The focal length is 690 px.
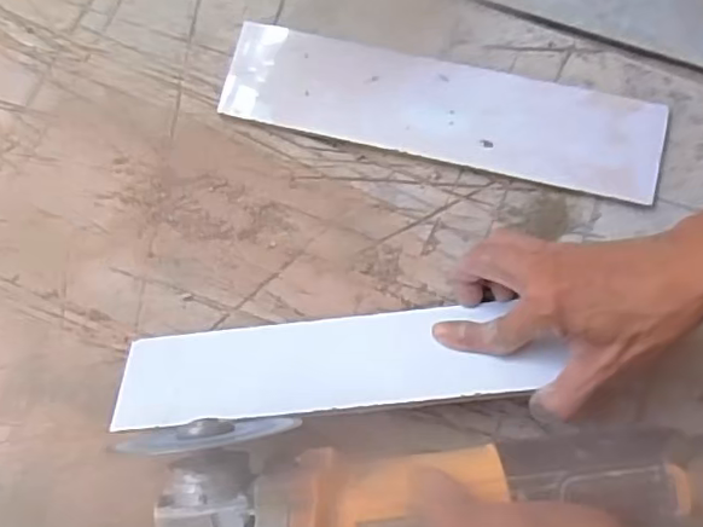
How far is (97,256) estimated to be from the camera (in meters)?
0.466

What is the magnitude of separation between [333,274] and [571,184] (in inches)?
6.63

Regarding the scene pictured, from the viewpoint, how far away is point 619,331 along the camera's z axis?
0.364 metres

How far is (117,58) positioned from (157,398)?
0.248 metres

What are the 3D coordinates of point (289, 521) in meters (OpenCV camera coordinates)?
(-0.029, 0.118, 0.318)

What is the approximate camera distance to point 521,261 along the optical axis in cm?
39.0

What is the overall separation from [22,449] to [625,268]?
1.230 ft

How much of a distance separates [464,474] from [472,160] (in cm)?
21.9

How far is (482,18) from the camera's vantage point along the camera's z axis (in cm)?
49.6

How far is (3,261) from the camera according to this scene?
1.523ft

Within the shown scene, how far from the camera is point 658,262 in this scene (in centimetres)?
35.6

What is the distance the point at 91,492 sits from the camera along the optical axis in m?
0.430

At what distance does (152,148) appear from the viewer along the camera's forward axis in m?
0.481

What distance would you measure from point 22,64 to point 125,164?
110mm

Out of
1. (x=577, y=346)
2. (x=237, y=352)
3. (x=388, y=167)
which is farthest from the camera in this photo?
(x=388, y=167)

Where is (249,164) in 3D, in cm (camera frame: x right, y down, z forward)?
(-7.0, -6.8, 47.7)

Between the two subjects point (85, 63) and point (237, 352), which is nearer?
point (237, 352)

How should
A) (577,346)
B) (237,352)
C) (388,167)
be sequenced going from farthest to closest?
(388,167) → (237,352) → (577,346)

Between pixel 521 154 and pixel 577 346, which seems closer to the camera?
pixel 577 346

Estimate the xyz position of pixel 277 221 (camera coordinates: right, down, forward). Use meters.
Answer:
(-0.050, -0.028, 0.468)

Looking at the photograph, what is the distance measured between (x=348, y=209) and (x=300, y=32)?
0.427ft

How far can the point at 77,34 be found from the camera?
501mm

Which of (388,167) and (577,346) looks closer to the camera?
(577,346)
